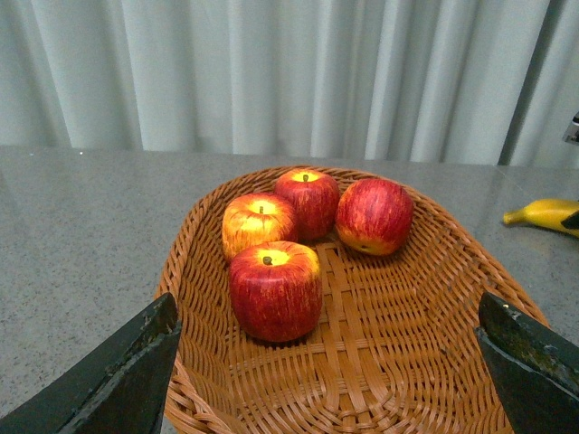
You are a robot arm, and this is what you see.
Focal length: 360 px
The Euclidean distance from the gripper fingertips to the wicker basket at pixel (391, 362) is 0.18 metres.
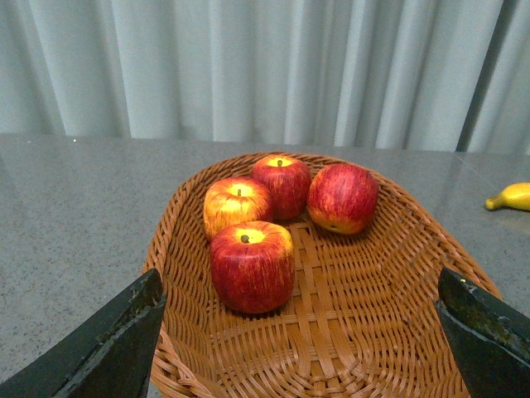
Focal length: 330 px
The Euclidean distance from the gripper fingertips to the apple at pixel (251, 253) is 0.14 metres.
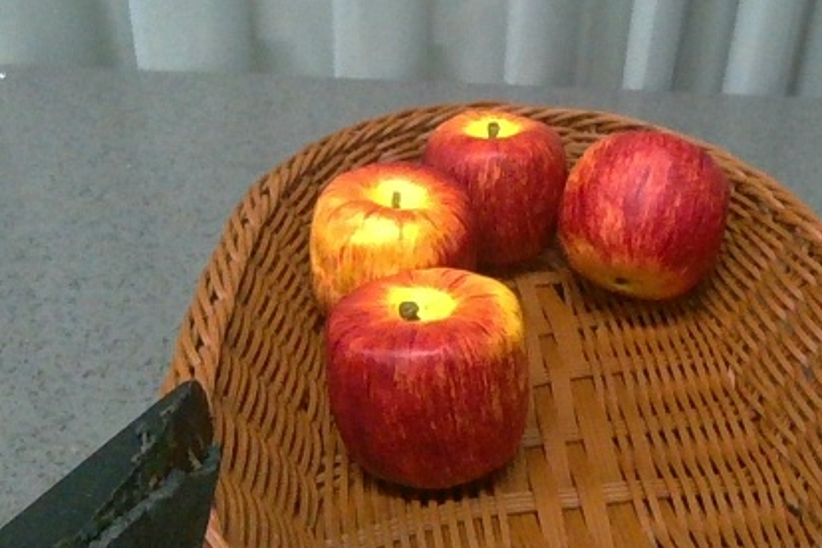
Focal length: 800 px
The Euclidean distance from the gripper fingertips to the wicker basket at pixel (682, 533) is 0.18 metres.
